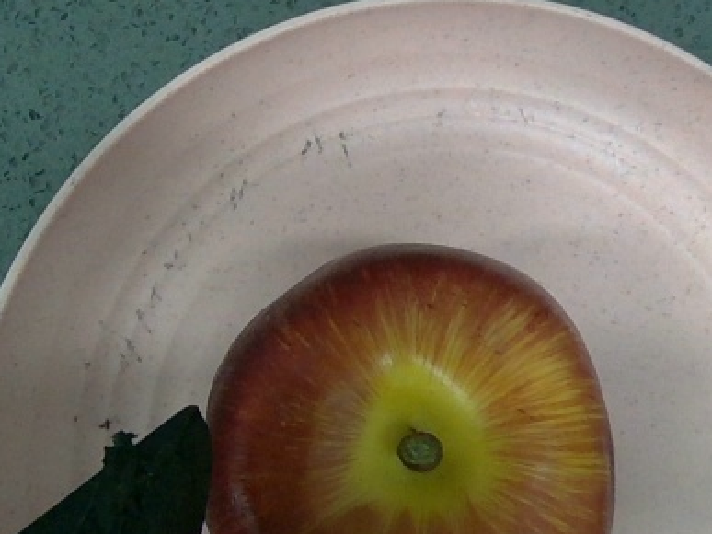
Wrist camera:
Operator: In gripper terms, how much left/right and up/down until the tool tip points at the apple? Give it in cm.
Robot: I'd say 1.5 centimetres to the left and 1.5 centimetres down.
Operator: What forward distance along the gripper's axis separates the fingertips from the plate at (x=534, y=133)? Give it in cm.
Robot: Around 11.6 centimetres forward.
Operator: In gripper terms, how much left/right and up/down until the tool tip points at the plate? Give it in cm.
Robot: Move 1.5 centimetres to the right and 0.6 centimetres up.
